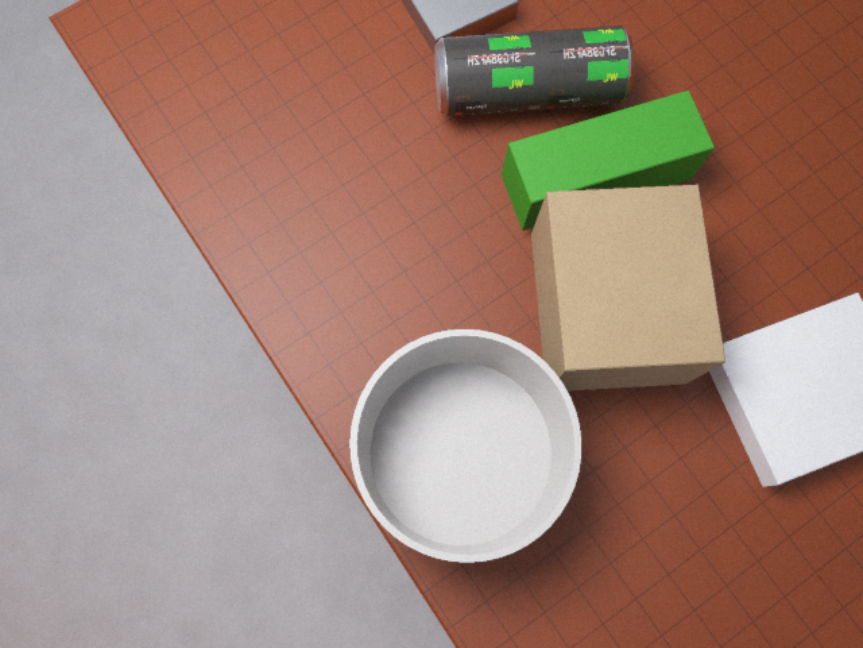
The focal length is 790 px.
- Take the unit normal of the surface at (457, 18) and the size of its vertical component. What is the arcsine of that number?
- 90 deg.
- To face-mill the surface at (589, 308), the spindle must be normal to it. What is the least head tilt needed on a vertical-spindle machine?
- 0 deg.
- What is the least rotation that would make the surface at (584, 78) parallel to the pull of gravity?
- 42 deg.
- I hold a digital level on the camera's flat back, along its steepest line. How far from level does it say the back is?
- 15 deg.
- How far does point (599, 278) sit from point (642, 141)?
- 113 millimeters.
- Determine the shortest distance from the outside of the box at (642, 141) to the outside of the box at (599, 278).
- 4 millimeters.
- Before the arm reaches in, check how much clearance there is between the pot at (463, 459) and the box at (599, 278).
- 4 millimeters.
